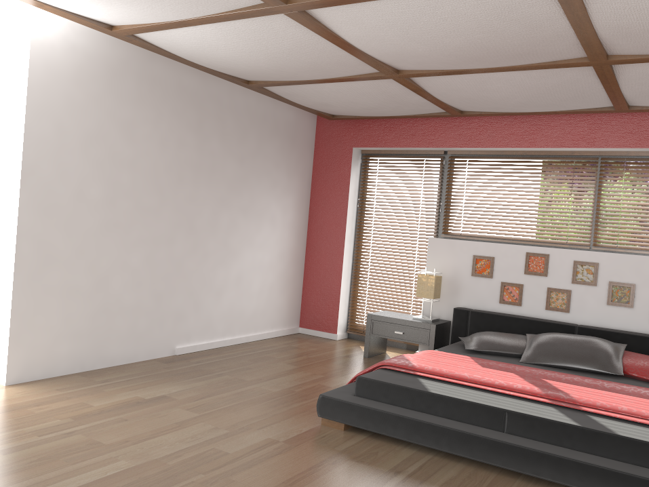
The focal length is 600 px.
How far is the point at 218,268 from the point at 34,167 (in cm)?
199

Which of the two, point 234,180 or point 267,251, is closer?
point 234,180

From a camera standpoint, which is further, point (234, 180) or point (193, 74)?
point (234, 180)

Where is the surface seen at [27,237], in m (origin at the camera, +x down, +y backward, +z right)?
(-0.04, -3.98, -1.96)

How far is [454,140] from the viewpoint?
591 cm

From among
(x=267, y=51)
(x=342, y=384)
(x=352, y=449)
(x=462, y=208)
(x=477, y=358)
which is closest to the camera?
(x=352, y=449)

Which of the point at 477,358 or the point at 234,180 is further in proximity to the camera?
the point at 234,180

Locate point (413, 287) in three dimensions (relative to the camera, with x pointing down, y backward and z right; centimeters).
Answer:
(47, -636, 94)

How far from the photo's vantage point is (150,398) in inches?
154

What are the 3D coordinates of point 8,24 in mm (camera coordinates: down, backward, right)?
(-1460, -4020, -2103)

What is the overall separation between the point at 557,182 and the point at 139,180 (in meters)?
3.70

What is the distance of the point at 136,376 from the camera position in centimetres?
444

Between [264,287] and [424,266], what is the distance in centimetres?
168

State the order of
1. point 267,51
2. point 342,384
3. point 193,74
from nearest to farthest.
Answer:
point 267,51 < point 342,384 < point 193,74

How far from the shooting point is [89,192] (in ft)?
14.3

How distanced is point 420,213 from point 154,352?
3.02 m

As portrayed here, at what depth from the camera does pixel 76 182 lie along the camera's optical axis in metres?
4.25

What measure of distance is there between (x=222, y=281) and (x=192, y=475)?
9.73ft

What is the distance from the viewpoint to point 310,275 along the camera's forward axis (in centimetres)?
677

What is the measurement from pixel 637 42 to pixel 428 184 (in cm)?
306

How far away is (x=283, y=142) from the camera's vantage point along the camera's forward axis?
628 cm

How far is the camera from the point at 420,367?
3.89 meters

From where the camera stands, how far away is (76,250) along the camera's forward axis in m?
4.30
